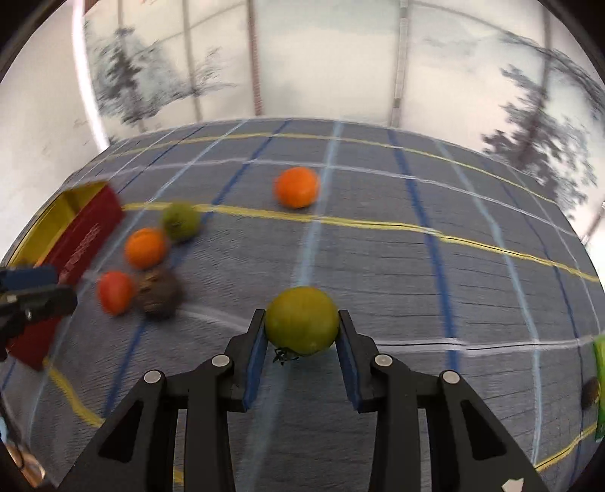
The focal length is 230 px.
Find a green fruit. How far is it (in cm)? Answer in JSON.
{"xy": [301, 321], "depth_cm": 9.8}
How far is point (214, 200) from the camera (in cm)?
23.2
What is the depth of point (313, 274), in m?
0.17
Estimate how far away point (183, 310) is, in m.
0.15
